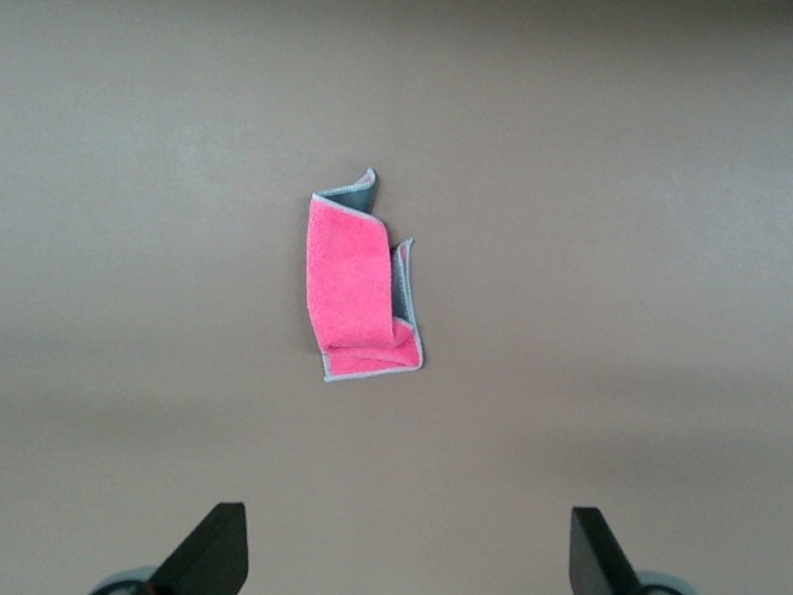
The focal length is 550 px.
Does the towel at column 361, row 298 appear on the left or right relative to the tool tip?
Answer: left
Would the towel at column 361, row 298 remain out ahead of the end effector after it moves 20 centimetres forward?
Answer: Yes.
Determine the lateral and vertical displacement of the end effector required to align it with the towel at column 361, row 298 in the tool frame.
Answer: 7.2 centimetres left, then 3.4 centimetres up.
